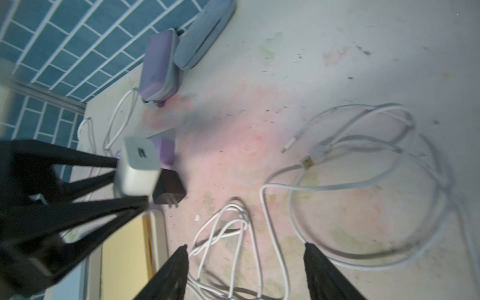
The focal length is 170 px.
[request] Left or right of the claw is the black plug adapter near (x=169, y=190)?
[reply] left
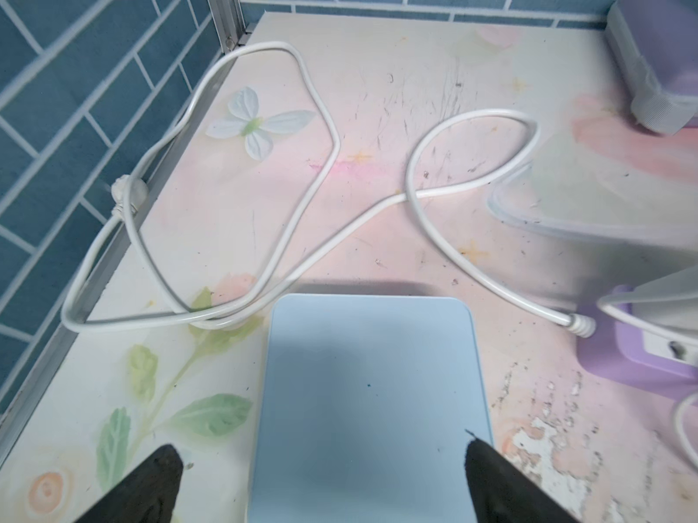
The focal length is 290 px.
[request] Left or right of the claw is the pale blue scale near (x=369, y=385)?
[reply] right
